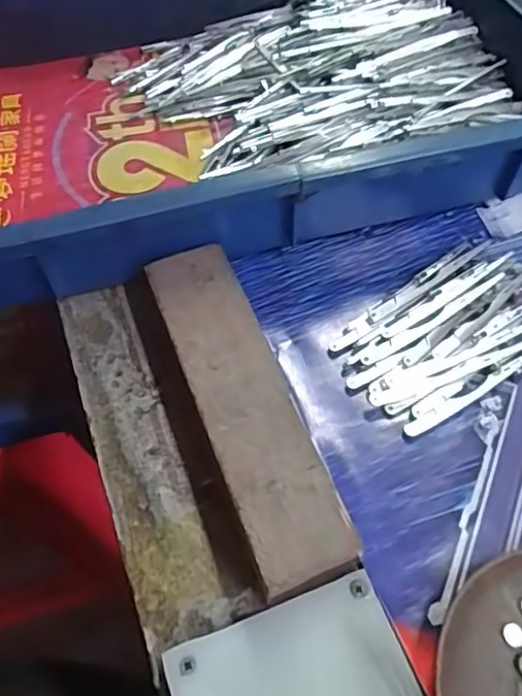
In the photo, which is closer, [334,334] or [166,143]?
[334,334]

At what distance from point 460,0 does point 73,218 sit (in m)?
0.37

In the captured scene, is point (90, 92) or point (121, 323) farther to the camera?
point (90, 92)

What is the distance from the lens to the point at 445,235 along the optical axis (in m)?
0.39

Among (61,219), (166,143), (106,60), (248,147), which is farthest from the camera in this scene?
(106,60)

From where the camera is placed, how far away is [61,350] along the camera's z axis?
52.7 cm

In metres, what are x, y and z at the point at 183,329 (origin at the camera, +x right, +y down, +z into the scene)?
(-0.042, -0.011, 0.321)

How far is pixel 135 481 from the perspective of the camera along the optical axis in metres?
0.31

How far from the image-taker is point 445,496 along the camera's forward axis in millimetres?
307

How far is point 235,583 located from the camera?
0.947 feet

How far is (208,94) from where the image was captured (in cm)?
44.8

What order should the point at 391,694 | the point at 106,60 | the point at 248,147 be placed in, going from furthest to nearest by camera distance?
the point at 106,60
the point at 248,147
the point at 391,694

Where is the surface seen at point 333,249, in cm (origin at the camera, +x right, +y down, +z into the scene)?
(4.8, -6.7, 38.6)

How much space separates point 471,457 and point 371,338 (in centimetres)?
8.0

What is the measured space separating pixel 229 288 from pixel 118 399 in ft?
0.29

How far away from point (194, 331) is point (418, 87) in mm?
246

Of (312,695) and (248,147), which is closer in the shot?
(312,695)

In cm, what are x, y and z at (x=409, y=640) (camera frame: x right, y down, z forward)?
(6.2, 12.1, 27.4)

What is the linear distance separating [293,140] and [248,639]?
29.7 centimetres

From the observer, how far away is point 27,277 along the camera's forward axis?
0.33m

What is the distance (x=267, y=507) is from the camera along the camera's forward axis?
275mm

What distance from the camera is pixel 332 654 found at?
0.878 feet

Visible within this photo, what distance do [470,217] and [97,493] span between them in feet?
1.65
